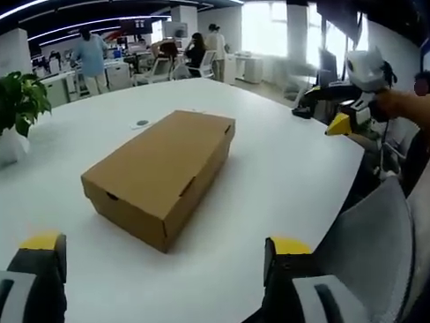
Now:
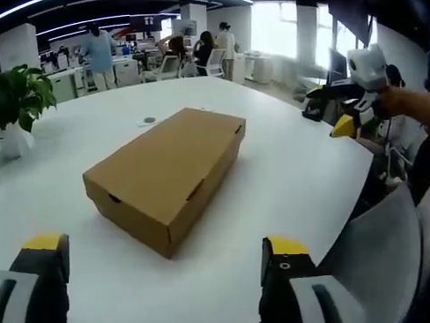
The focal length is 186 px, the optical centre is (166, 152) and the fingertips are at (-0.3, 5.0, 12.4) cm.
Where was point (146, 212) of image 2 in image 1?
[142, 208]
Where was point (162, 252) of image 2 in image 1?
[158, 247]
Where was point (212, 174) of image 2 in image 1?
[203, 173]
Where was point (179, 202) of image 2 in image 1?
[172, 198]
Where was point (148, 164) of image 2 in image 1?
[142, 164]
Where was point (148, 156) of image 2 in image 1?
[142, 157]
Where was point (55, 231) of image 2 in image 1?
[52, 231]
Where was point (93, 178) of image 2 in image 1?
[91, 179]
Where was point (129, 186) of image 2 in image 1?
[125, 186]
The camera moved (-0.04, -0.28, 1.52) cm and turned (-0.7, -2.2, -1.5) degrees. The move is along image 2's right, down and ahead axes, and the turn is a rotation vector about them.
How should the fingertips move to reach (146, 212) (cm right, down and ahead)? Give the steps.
Match in image 1: (142, 208)
Lens distortion: small
Corrected for the turn = (142, 208) rotated by (0.7, 2.2, 1.5) degrees = (148, 205)
Shift in y = 205 - 212 = -7 px, too small to triangulate
Depth ≈ 19.4 cm
Right of the camera ≈ -2.2 cm
Down from the camera ≈ 6.5 cm
From the fingertips = (right, down, depth) - fingertips = (-2.2, 6.5, 19.4) - (-0.3, 5.0, 12.4) = (-1.9, 1.5, 7.0) cm
Between the fingers? no
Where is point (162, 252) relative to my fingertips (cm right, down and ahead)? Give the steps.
Match in image 1: (158, 247)
Lens distortion: too large to triangulate
Depth ≈ 22.9 cm
Right of the camera ≈ -0.5 cm
Down from the camera ≈ 13.8 cm
From the fingertips = (right, down, depth) - fingertips = (-0.5, 13.8, 22.9) - (-0.3, 5.0, 12.4) = (-0.2, 8.8, 10.5) cm
Between the fingers? no
